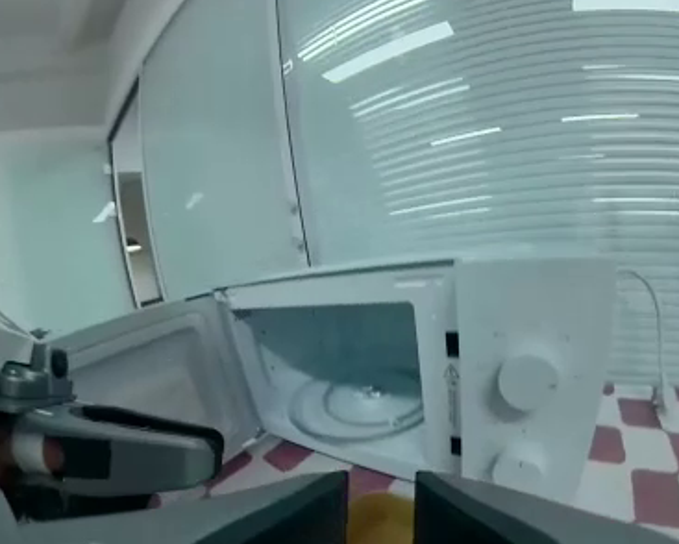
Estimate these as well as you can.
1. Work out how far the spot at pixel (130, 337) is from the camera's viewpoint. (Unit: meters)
0.312 meters
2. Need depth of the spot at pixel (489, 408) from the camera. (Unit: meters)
0.161 meters
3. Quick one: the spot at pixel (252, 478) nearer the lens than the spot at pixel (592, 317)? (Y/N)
N
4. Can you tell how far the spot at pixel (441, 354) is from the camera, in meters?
0.218 meters
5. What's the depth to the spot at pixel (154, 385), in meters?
0.327 meters
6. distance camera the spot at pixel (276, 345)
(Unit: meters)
0.479 meters
